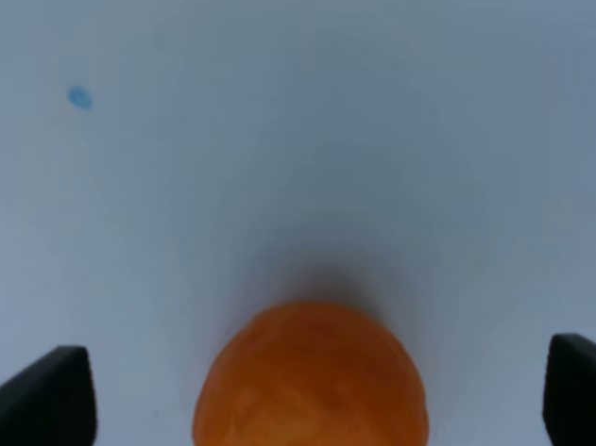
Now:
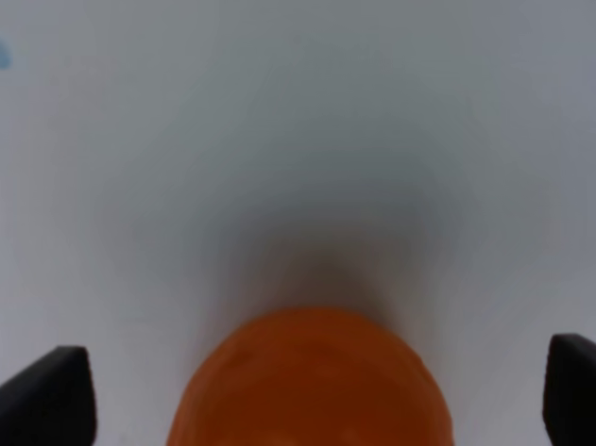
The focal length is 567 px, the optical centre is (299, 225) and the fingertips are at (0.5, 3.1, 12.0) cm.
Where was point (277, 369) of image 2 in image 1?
[285, 342]
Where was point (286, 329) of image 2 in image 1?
[294, 315]
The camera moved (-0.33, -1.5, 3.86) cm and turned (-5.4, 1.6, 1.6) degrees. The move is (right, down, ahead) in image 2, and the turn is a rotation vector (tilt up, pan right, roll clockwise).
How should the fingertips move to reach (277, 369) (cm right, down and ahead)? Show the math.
Match in image 1: (285, 342)
Lens distortion: small
Corrected for the turn = (285, 342) rotated by (5.4, -1.6, -1.6) degrees = (272, 288)
Disparity in y = 288 - 369 = -81 px
Pixels from centre = 288 - 225 = 63 px
Depth = (focal length * move down - pixels from centre * move ahead) / disparity = (567 * (-1.5) - 63 * 3.86) / (-81) = (-850.5 - 243.18) / (-81) = -1093.68 / (-81) = 13.5 cm
Right of the camera = (x - centre x) * depth / focal length = (277 - 299) * 13.5 / 567 = -0.5 cm
Down from the camera = (y - centre y) * depth / focal length = (369 - 225) * 13.5 / 567 = 3.4 cm
From the fingertips = (right, down, depth) - fingertips = (-0.5, 3.4, 13.5) - (0.5, 3.1, 12.0) = (-1.0, 0.3, 1.5) cm
Is that point where the fingertips would close? maybe
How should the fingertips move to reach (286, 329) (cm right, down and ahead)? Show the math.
Match in image 1: (294, 315)
Lens distortion: small
Corrected for the turn = (294, 315) rotated by (5.4, -1.6, -1.6) degrees = (280, 261)
Disparity in y = 261 - 329 = -68 px
Pixels from centre = 261 - 225 = 36 px
Depth = (focal length * move down - pixels from centre * move ahead) / disparity = (567 * (-1.5) - 36 * 3.86) / (-68) = (-850.5 - 138.96) / (-68) = -989.46 / (-68) = 14.6 cm
Right of the camera = (x - centre x) * depth / focal length = (286 - 299) * 14.6 / 567 = -0.3 cm
Down from the camera = (y - centre y) * depth / focal length = (329 - 225) * 14.6 / 567 = 2.7 cm
From the fingertips = (right, down, depth) - fingertips = (-0.3, 2.7, 14.6) - (0.5, 3.1, 12.0) = (-0.8, -0.4, 2.6) cm
Is that point where the fingertips would close? no
